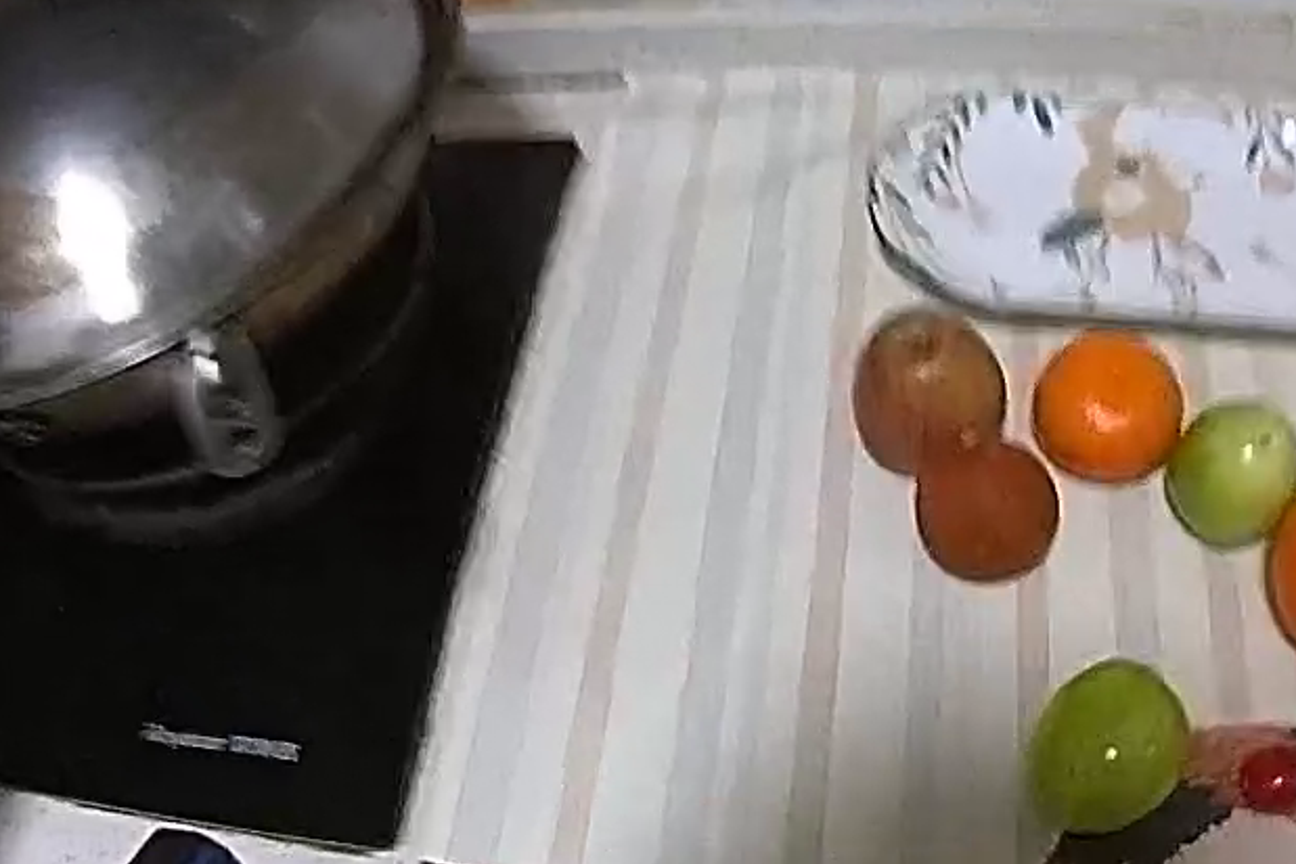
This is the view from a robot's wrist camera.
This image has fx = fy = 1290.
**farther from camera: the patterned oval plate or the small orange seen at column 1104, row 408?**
patterned oval plate

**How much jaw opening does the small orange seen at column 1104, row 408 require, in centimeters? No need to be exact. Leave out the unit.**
6

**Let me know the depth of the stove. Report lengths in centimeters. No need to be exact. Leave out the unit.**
49

